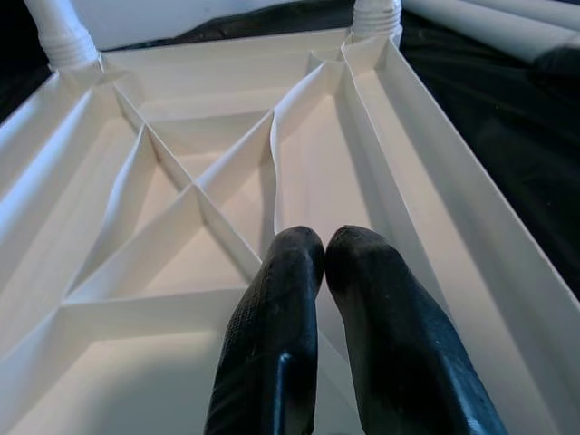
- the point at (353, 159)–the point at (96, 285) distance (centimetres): 17
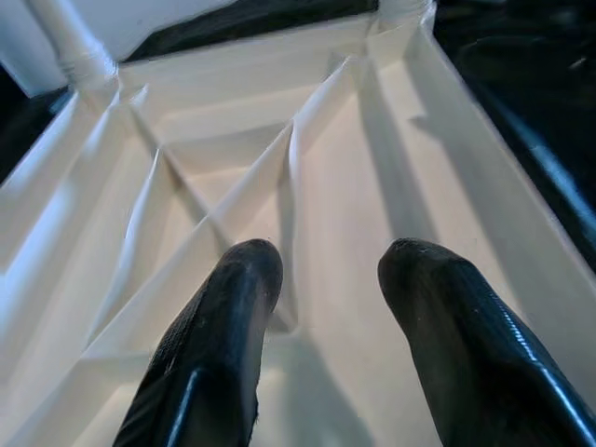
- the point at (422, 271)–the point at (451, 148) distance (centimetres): 11
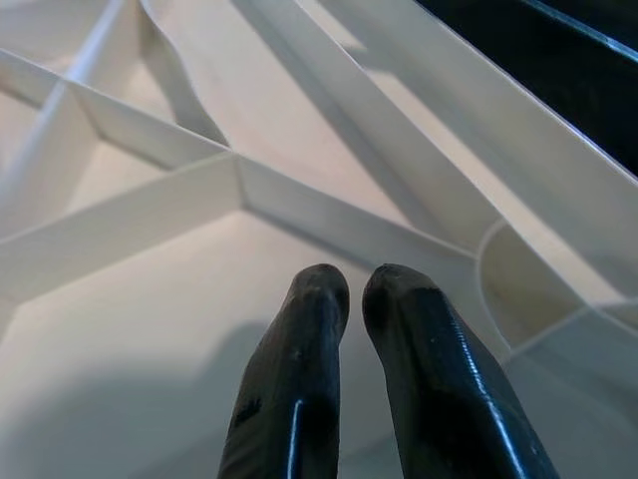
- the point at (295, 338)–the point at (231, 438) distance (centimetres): 2
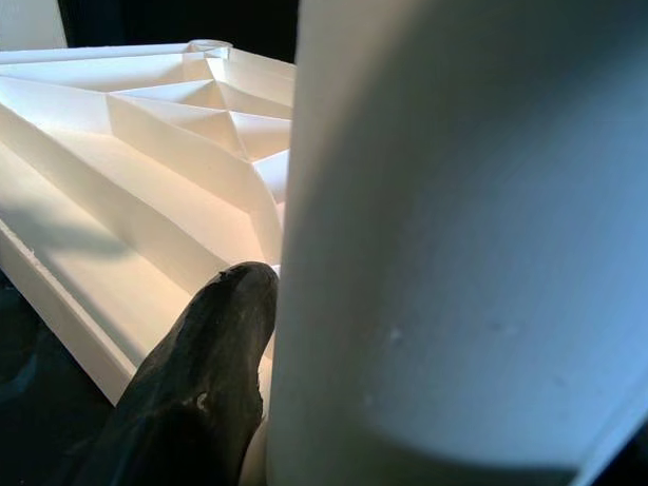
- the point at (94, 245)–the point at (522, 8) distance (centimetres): 18
